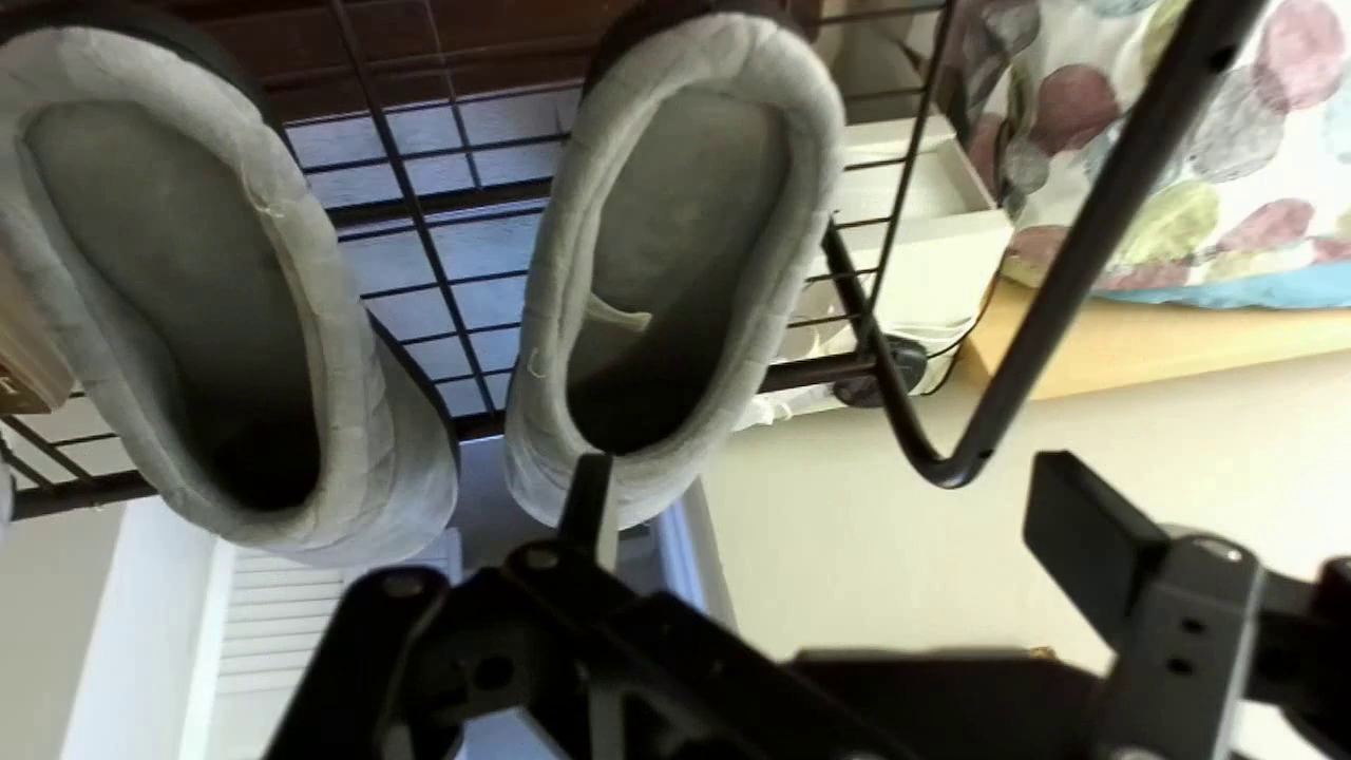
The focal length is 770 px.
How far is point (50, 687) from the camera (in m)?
1.062
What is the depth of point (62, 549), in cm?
115.3
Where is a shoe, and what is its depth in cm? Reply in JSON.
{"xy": [269, 404], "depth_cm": 29.0}
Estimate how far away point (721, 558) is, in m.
1.091
